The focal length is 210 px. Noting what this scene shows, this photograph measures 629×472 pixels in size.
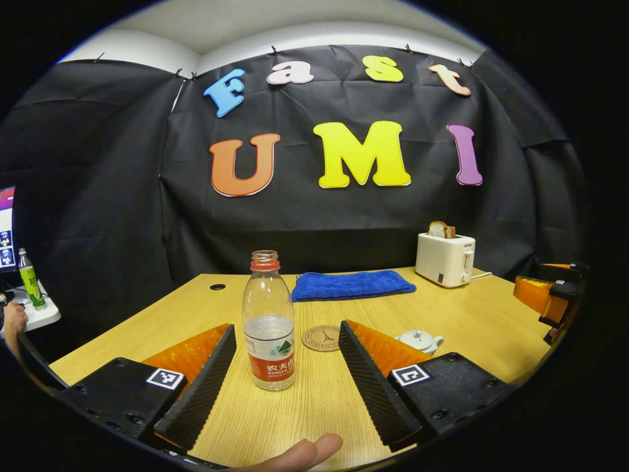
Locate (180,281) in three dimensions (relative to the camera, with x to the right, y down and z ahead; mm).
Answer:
(-580, 228, 751)

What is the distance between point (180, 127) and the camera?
0.687m

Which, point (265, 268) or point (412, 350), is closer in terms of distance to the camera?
point (412, 350)

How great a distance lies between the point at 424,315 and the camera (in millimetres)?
391

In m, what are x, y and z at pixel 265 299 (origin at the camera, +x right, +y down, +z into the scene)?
(-0.045, 0.069, 0.185)

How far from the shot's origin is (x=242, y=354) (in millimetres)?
277

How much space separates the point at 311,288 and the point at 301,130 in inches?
25.67

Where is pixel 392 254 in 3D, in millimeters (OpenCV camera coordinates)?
(299, 76, 749)

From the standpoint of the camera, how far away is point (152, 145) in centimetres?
60.9

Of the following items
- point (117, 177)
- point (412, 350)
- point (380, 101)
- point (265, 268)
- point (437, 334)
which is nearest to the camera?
point (412, 350)

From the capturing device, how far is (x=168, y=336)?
0.285 m

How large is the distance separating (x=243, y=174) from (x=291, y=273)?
1.548 feet

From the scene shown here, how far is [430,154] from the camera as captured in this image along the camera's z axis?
2.207ft

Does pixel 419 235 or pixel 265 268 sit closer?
pixel 265 268

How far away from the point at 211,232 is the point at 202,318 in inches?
17.83

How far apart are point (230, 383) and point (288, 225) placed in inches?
23.57

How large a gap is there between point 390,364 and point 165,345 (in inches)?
15.01

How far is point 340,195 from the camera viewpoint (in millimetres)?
718

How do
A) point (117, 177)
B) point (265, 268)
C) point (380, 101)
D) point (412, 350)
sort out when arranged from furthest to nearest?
point (380, 101), point (117, 177), point (265, 268), point (412, 350)

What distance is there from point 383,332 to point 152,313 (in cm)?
53.1

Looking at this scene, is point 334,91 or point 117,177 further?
point 334,91

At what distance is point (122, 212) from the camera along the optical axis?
1.693 feet

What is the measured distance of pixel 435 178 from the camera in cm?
68.3
